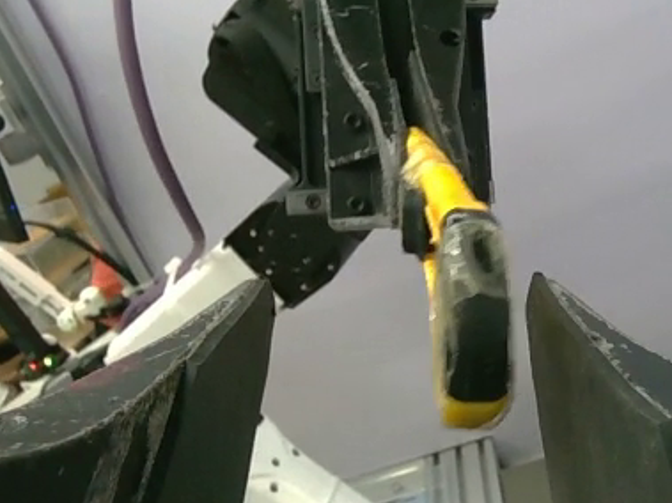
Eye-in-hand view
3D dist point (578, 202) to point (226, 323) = 0.679 meters
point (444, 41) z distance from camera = 0.231 meters
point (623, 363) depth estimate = 0.096 meters
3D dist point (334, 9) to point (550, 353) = 0.156 meters
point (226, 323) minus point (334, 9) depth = -0.119 meters
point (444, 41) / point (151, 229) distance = 0.616 meters
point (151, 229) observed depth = 0.797 meters
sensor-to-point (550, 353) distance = 0.125 meters
